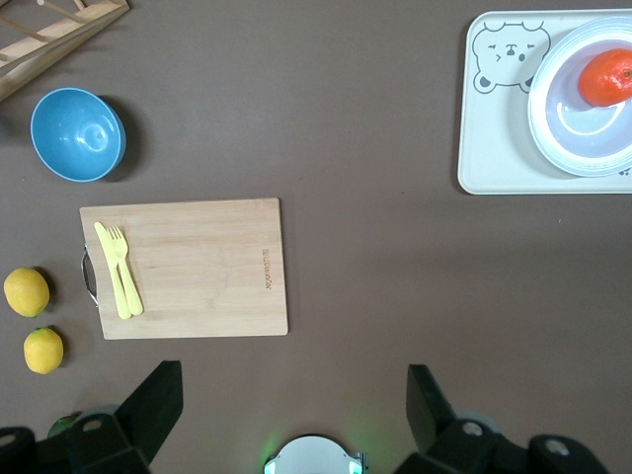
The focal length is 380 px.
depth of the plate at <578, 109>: 58.9cm
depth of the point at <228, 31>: 57.4cm
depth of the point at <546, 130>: 59.6cm
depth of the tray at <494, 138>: 60.1cm
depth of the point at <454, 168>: 61.4cm
